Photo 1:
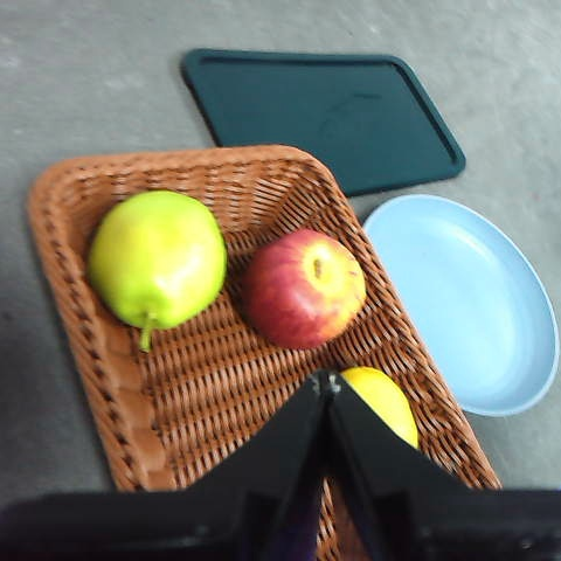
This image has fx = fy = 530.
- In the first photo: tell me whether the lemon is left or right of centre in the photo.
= right
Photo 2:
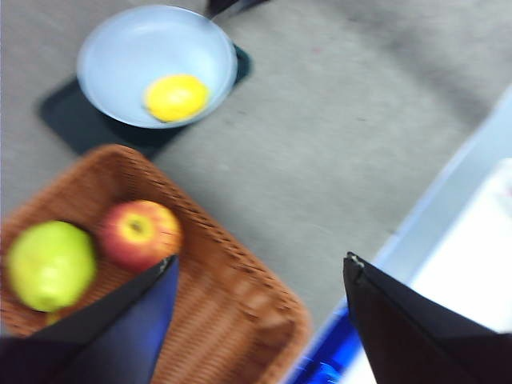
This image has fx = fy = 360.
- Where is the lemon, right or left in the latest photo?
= left
